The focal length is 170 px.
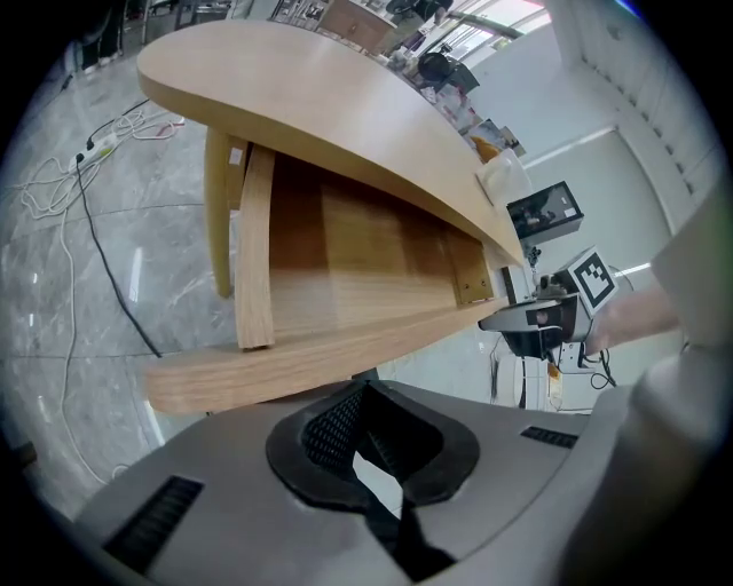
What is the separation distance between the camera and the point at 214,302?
35.9 centimetres

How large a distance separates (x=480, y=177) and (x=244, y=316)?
43.5 centimetres

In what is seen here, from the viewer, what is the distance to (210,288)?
357 mm

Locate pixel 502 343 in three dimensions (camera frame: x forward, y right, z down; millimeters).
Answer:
(1423, 1304, 528)

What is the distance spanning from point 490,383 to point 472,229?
1588 mm

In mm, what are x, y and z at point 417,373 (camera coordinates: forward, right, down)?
(730, 216, 380)

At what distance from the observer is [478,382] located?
3.455ft

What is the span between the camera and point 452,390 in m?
0.86

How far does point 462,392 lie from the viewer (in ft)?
3.01

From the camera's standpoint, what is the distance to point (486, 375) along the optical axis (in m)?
1.15

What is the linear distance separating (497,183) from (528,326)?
268 mm

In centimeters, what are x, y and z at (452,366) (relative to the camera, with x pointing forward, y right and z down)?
(90.3, 48.3, 44.6)

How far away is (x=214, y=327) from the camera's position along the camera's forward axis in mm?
347

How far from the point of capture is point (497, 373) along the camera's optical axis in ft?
3.86

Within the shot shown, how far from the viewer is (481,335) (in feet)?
3.97
